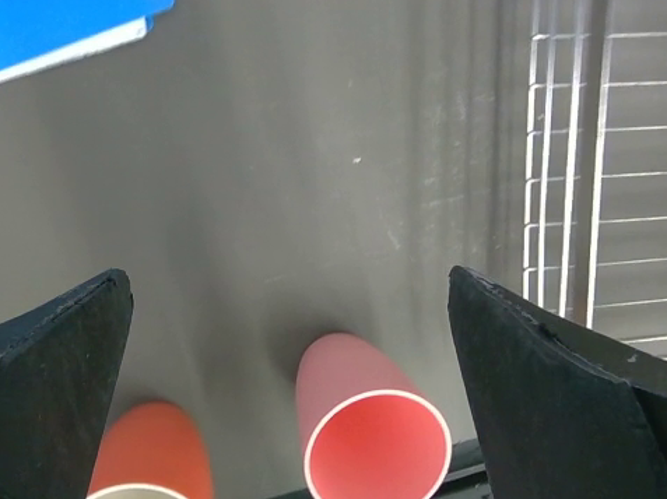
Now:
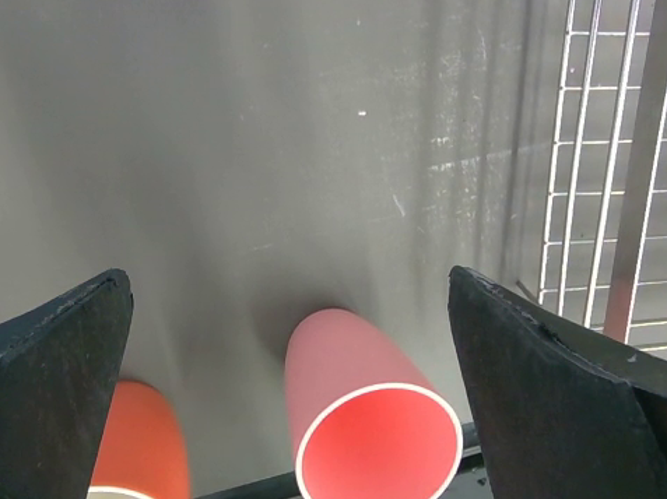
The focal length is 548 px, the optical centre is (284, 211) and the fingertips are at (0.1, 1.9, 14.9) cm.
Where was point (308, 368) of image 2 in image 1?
[314, 382]
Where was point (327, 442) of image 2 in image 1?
[331, 443]
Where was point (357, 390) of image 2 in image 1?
[356, 396]
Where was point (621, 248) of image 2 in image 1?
[578, 273]
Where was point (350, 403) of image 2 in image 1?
[350, 407]
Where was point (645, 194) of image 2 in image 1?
[591, 224]
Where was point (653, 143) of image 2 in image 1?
[593, 178]
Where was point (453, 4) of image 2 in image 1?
[433, 64]
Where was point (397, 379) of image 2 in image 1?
[392, 386]
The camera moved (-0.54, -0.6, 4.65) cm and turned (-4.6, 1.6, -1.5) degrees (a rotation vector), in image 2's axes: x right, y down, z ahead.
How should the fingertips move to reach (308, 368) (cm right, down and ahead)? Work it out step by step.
Same point in image 1: (314, 382)
Lens distortion: small
With the camera's turn undone = (314, 382) rotated by (4.6, -1.6, 1.5) degrees = (294, 335)
Disparity in y = 335 - 368 = -33 px
Pixels from centre = 335 - 211 = 124 px
Depth = (focal length * move down - pixels from centre * move ahead) / disparity = (548 * (-0.6) - 124 * 4.65) / (-33) = (-328.8 - 576.6) / (-33) = -905.4 / (-33) = 27.4 cm
Right of the camera = (x - centre x) * depth / focal length = (308 - 284) * 27.4 / 548 = 1.2 cm
Down from the camera = (y - centre y) * depth / focal length = (368 - 211) * 27.4 / 548 = 7.9 cm
From the fingertips = (right, down, depth) - fingertips = (1.2, 7.9, 27.4) - (0.1, 1.9, 14.9) = (1.1, 6.0, 12.5) cm
Between the fingers? no
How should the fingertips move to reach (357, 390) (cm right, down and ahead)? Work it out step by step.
Same point in image 1: (356, 396)
Lens distortion: small
With the camera's turn undone = (356, 396) rotated by (4.6, -1.6, 1.5) degrees = (335, 349)
Disparity in y = 349 - 390 = -41 px
Pixels from centre = 349 - 211 = 138 px
Depth = (focal length * move down - pixels from centre * move ahead) / disparity = (548 * (-0.6) - 138 * 4.65) / (-41) = (-328.8 - 641.7) / (-41) = -970.5 / (-41) = 23.7 cm
Right of the camera = (x - centre x) * depth / focal length = (357 - 284) * 23.7 / 548 = 3.2 cm
Down from the camera = (y - centre y) * depth / focal length = (390 - 211) * 23.7 / 548 = 7.7 cm
From the fingertips = (right, down, depth) - fingertips = (3.2, 7.7, 23.7) - (0.1, 1.9, 14.9) = (3.1, 5.8, 8.8) cm
Between the fingers? no
